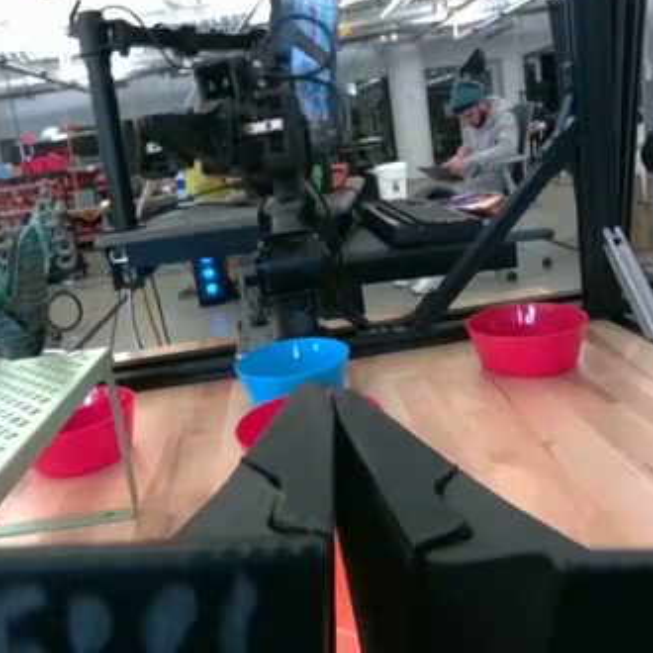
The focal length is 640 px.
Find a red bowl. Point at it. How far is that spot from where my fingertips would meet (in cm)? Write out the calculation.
Where the fingertips would meet: pixel (338, 417), depth ~ 11.0 cm
Red bowl: pixel (525, 349), depth ~ 70.4 cm
Ahead = object depth - fingertip depth = 70.4 - 11.0 = 59.4 cm
Right of the fingertips ~ 26.1 cm
Down from the fingertips ~ 2.9 cm
Distance = sqrt(ahead**2 + right**2 + down**2) = sqrt(59.4**2 + 26.1**2 + 2.9**2) = 64.9 cm
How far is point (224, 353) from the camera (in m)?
0.998
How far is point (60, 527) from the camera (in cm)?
57.5
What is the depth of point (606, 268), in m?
0.829
